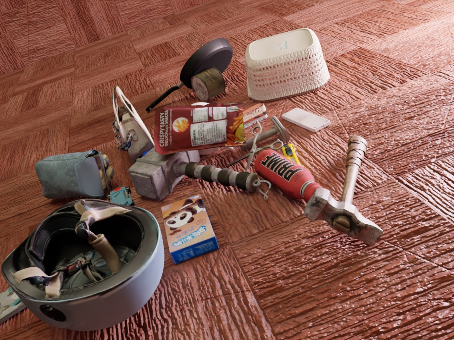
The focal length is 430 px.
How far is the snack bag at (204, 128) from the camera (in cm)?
98.6
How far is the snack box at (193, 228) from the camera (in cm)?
84.2
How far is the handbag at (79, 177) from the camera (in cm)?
109.2
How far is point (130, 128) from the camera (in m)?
1.12
